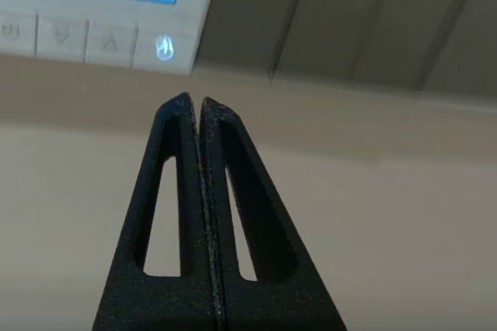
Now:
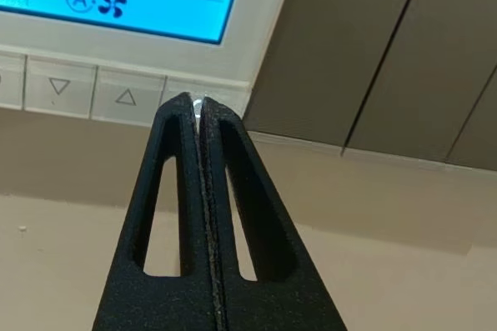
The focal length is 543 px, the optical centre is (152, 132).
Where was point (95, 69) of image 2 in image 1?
[86, 25]
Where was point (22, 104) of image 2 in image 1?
[34, 53]
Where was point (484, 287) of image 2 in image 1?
[396, 189]
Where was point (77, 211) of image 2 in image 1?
[75, 135]
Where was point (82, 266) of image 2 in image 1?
[80, 180]
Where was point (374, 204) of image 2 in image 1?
[303, 123]
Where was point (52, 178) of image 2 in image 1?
[55, 109]
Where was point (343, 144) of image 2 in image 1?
[271, 75]
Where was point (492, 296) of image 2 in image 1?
[402, 196]
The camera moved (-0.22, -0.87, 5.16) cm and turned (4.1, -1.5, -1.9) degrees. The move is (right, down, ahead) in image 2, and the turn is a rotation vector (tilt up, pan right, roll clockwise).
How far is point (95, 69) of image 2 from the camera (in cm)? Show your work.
In image 1: (86, 25)
Lens distortion: small
With the camera's turn undone = (86, 25) rotated by (-4.1, 1.5, 1.9) degrees = (104, 63)
Disparity in x = 104 - 95 = 9 px, too small to triangulate
Depth: about 12.3 cm
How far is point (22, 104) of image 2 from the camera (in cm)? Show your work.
In image 1: (34, 53)
Lens distortion: small
With the camera's turn undone = (34, 53) rotated by (-4.1, 1.5, 1.9) degrees = (52, 89)
Disparity in x = 52 - 22 = 30 px
Pixels from centre = 52 - 152 = -100 px
Depth = (focal length * move right - pixels from centre * move ahead) / disparity = (543 * (-0.22) - (-100) * 5.16) / 30 = (-119.46 - (-516)) / 30 = 396.54 / 30 = 13.2 cm
